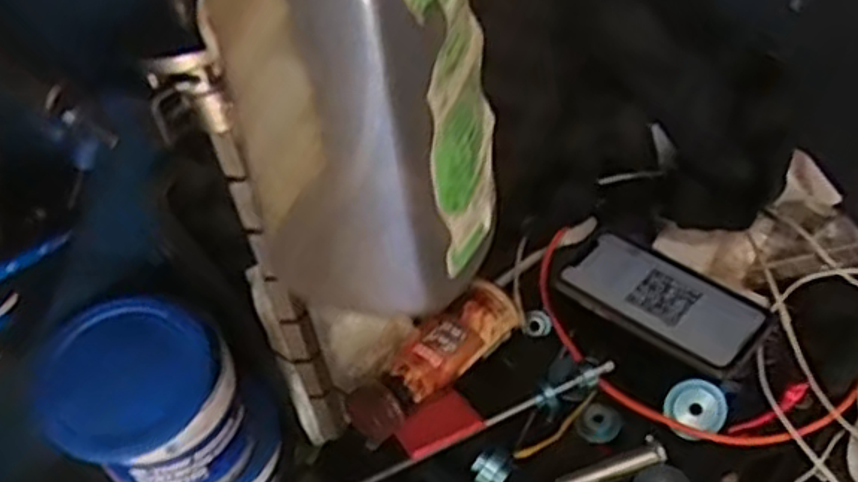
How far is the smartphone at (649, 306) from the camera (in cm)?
67.0
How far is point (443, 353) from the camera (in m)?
0.626
